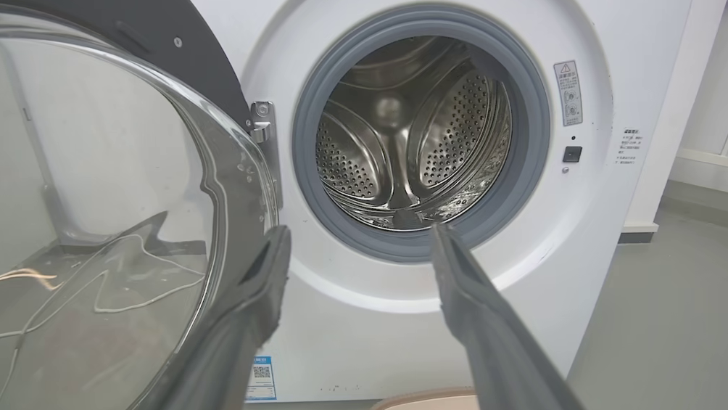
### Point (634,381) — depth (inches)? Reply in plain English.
I'd estimate 27.6 inches.

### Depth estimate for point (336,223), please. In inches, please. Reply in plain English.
It's about 20.2 inches away.

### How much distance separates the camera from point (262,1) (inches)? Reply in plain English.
Maybe 15.0 inches.

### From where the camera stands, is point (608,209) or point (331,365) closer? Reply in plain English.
It looks like point (608,209) is nearer.

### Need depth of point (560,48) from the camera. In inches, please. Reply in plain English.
It's about 16.7 inches away.

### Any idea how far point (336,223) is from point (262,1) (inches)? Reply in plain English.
I'd say 11.2 inches.

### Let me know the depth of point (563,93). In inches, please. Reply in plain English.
Close to 17.6 inches.

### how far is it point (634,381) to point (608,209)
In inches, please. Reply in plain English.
About 18.3 inches.

